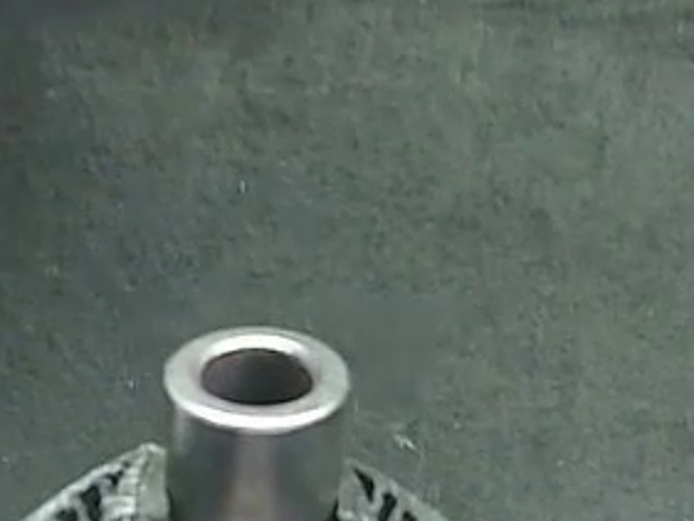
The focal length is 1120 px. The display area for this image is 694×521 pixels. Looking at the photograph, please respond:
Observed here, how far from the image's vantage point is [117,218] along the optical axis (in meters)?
0.262

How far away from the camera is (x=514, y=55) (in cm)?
27.2

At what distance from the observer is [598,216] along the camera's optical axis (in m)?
0.266

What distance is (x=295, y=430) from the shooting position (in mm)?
115

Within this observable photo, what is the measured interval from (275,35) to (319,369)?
0.160m

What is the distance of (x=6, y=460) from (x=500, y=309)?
119mm

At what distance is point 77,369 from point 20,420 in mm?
18

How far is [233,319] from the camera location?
0.259 meters

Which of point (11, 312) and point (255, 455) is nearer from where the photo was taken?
point (255, 455)

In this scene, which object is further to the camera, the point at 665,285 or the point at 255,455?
the point at 665,285

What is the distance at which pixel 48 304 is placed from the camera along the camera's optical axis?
0.258 meters

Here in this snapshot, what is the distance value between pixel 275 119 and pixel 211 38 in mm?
25

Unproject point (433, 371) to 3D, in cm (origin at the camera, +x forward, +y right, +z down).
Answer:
(25.9, 2.0, 2.6)

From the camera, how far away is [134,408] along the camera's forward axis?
25.5 cm

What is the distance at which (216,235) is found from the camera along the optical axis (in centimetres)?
26.2

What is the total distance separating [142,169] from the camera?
0.264 metres

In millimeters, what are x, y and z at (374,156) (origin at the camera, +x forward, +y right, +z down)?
(266, 6, -24)

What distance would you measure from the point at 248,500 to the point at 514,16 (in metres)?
0.184

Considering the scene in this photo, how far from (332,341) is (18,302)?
0.243ft

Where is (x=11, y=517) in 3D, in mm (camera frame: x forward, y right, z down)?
(250, -77, 59)
